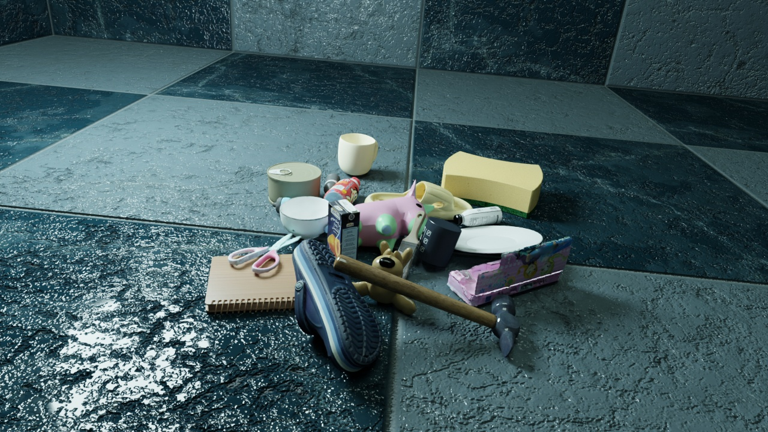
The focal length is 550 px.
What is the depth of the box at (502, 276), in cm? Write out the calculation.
Edge pixels: (448, 286), (571, 248)
Real size across the view ≈ 24.2 cm
Size in the image = √((571 − 448)² + (286 − 248)²) = 129 px
Depth = focal length × real size ÷ size in the image = 550 × 24.2 ÷ 129 = 103.2 cm
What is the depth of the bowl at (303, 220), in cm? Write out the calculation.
Edge pixels: (279, 213), (328, 213)
Real size across the view ≈ 10.5 cm
Size in the image = 328 − 279 = 49 px
Depth = focal length × real size ÷ size in the image = 550 × 10.5 ÷ 49 = 117.9 cm
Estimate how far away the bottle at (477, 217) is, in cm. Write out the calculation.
Edge pixels: (452, 220), (502, 214)
Real size across the view ≈ 11.6 cm
Size in the image = √((502 − 452)² + (220 − 214)²) = 50 px
Depth = focal length × real size ÷ size in the image = 550 × 11.6 ÷ 50 = 127.6 cm
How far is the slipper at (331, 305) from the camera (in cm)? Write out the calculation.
Edge pixels: (294, 249), (371, 364)
Real size across the view ≈ 22.0 cm
Size in the image = √((371 − 294)² + (364 − 249)²) = 138 px
Depth = focal length × real size ÷ size in the image = 550 × 22.0 ÷ 138 = 87.7 cm
